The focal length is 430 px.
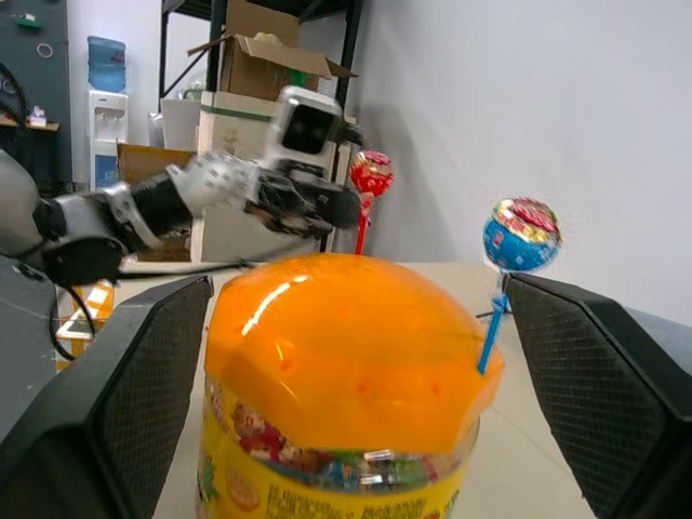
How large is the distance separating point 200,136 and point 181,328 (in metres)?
1.160

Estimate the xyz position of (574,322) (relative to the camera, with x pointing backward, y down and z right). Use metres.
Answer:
(-0.074, 0.011, 0.041)

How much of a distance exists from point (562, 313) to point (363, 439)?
4.05 inches

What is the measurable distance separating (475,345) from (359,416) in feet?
0.214

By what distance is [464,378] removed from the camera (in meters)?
0.174

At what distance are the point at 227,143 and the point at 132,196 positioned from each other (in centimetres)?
70.2

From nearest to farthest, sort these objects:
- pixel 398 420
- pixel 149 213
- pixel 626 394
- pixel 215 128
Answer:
pixel 626 394 < pixel 398 420 < pixel 149 213 < pixel 215 128

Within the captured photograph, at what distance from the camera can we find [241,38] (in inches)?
40.47

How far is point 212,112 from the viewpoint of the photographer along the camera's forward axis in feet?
3.381

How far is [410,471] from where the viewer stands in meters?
0.168

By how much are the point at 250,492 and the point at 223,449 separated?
2.2 centimetres

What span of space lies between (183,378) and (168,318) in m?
0.017

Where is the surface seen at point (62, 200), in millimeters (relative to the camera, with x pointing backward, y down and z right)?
(-369, -50, -242)

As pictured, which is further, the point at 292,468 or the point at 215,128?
the point at 215,128

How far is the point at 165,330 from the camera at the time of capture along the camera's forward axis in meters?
0.076

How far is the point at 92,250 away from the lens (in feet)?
1.199

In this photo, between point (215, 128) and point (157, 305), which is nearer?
point (157, 305)

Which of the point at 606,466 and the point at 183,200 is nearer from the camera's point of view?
the point at 606,466

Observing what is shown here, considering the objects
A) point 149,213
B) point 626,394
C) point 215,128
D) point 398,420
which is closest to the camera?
point 626,394

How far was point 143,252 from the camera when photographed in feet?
1.317

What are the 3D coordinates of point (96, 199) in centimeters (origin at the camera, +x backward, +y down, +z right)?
(-38.4, -5.3, -22.0)

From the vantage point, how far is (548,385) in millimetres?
83

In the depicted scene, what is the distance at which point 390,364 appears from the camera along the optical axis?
0.165m
